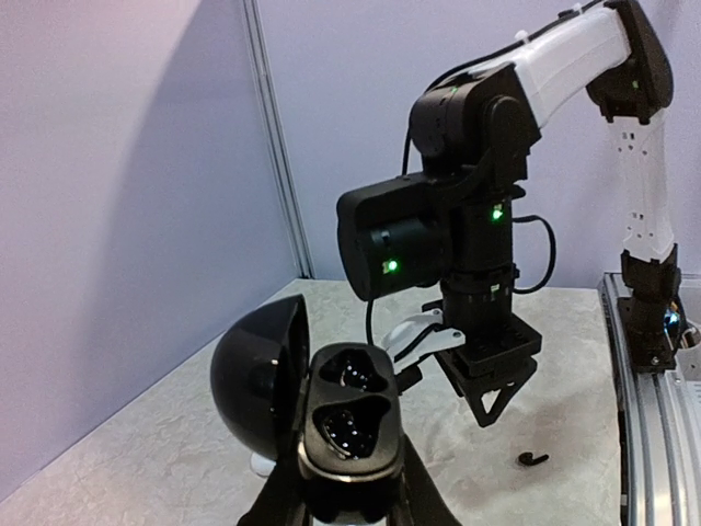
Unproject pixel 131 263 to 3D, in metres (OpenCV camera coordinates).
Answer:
(-0.378, 0.010, 0.580)

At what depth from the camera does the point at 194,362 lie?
64.0 centimetres

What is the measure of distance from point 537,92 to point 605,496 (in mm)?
365

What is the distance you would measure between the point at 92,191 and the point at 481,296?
1.939 feet

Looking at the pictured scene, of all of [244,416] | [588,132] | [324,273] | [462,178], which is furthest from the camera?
[324,273]

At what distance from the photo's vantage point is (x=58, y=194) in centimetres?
45.6

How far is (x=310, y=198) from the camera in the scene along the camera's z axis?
3.051 feet

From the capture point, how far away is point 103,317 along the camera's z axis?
1.737ft

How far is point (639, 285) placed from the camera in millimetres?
401

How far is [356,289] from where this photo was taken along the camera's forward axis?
0.25 meters

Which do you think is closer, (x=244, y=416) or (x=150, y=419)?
(x=244, y=416)

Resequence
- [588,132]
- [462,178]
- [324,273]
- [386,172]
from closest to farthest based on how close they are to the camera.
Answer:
[462,178], [588,132], [386,172], [324,273]

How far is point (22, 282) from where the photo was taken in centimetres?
40.7

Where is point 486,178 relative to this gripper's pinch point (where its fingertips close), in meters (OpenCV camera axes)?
(0.086, -0.102, 0.126)

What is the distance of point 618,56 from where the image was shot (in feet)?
0.81

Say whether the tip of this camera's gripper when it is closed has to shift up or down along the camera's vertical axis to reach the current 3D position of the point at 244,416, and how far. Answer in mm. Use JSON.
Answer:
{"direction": "up", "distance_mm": 18}

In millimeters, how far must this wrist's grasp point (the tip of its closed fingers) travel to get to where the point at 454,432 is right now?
355

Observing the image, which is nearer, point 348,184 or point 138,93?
point 138,93

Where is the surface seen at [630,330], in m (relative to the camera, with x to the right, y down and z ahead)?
(0.426, 0.110, 0.444)

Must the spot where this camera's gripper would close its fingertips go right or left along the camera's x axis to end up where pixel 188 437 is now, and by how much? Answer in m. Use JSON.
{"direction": "left", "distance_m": 0.223}

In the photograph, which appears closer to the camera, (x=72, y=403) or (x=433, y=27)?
(x=72, y=403)

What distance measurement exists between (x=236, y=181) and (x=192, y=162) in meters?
0.13

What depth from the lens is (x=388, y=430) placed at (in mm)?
68

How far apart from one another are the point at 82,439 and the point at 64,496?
0.12 m

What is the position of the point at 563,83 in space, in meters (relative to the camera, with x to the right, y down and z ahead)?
(0.168, -0.135, 0.235)

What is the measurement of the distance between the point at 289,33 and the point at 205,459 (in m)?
0.88

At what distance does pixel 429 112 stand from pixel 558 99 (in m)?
0.11
